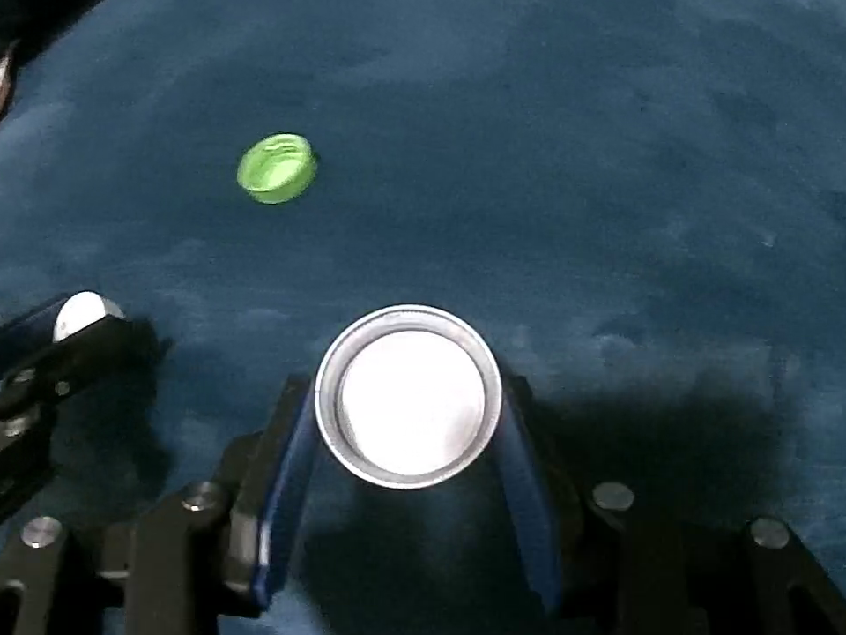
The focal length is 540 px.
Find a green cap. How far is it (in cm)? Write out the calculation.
Location: (277, 168)
Opposite edges: (242, 190), (313, 149)
Span in the image = sqrt((313 - 242)^2 + (190 - 149)^2) = 82 px
Physical span: about 3.3 cm
Distance = focal length * physical span / span in the image = 540 * 3.3 / 82 = 21.7 cm
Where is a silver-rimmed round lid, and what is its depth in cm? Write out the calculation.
Location: (409, 397)
Opposite edges: (379, 311), (437, 485)
Span in the image = sqrt((437 - 379)^2 + (485 - 311)^2) = 183 px
Physical span: about 4.2 cm
Distance = focal length * physical span / span in the image = 540 * 4.2 / 183 = 12.4 cm
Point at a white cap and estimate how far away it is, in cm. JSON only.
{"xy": [81, 313], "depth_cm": 18.2}
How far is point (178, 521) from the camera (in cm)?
7.3
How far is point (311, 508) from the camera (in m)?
0.155
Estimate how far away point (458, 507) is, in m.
0.142
